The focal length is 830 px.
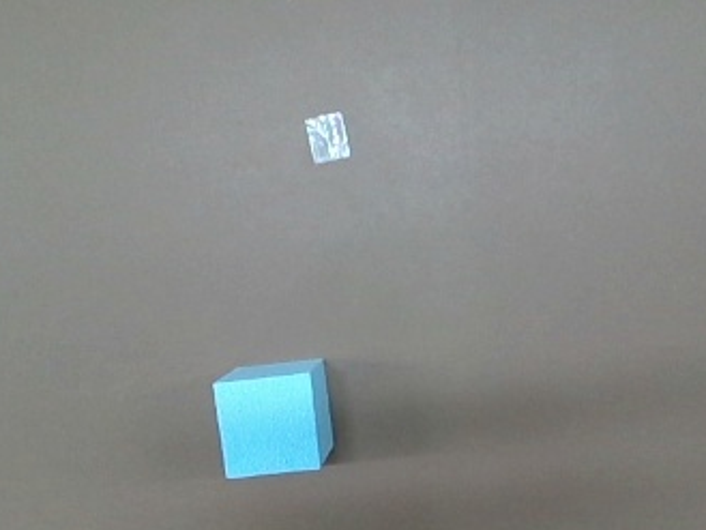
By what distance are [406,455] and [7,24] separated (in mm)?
384

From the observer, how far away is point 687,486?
53.1 cm

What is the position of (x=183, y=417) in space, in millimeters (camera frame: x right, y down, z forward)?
(-114, 104, 564)

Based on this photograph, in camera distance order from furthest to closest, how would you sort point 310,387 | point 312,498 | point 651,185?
point 312,498, point 651,185, point 310,387

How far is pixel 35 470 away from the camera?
1.890ft

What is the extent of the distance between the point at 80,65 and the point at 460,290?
286 millimetres

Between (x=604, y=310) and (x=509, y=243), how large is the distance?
0.075 meters

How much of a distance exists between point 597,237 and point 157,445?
0.324 metres

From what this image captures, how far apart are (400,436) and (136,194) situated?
23.6cm

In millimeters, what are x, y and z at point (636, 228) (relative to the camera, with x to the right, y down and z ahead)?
(181, -23, 526)

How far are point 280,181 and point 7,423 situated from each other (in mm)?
252

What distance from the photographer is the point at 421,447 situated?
54.8cm

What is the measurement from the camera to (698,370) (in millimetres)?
527

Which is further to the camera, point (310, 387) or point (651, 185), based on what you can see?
point (651, 185)

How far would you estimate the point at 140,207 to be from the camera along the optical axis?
1.830ft

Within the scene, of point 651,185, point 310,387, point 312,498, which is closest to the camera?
point 310,387

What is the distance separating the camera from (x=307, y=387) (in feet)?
1.607

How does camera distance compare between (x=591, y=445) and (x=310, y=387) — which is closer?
(x=310, y=387)

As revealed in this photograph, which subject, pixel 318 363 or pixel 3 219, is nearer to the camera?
pixel 318 363

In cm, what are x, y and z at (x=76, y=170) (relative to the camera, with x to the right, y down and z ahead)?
(-18.1, -6.1, 56.0)

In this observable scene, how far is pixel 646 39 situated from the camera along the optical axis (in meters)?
0.518

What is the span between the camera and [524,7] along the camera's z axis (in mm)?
524

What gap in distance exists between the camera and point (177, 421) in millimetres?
565
